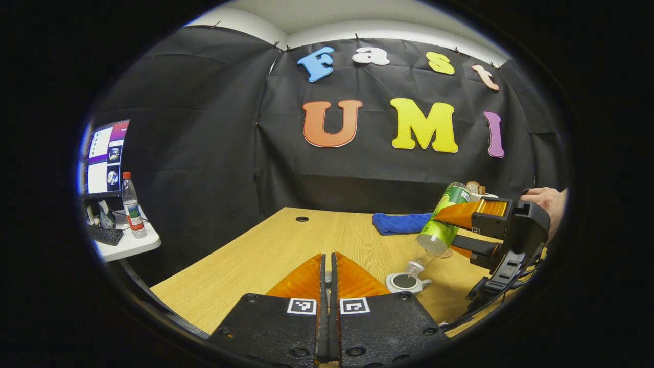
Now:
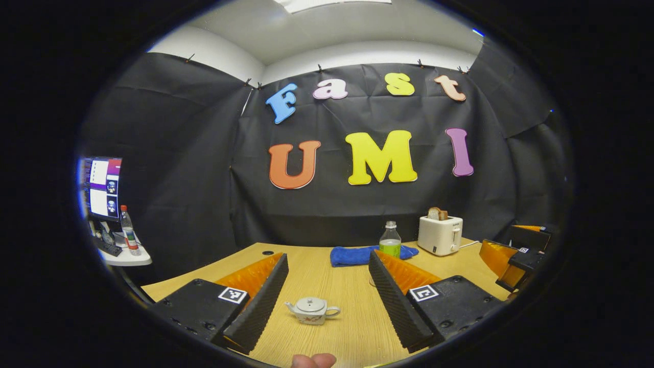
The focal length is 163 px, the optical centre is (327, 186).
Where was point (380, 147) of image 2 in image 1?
[425, 115]
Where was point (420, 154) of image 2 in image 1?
[461, 128]
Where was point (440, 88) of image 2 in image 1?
[477, 75]
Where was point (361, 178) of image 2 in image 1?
[405, 142]
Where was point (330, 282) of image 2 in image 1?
[388, 252]
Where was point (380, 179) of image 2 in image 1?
[424, 145]
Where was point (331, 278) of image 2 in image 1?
[387, 248]
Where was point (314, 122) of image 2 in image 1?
[354, 83]
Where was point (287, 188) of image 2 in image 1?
[324, 146]
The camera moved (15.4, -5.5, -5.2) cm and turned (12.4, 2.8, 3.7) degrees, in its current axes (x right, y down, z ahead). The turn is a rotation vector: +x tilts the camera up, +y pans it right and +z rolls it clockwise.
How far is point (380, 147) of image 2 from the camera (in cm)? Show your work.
Match in image 1: (425, 115)
Lens distortion: too large to triangulate
Depth by eye ~ 76.4 cm
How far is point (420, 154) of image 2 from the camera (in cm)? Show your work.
Match in image 1: (461, 128)
Lens distortion: too large to triangulate
Depth by eye ~ 69.6 cm
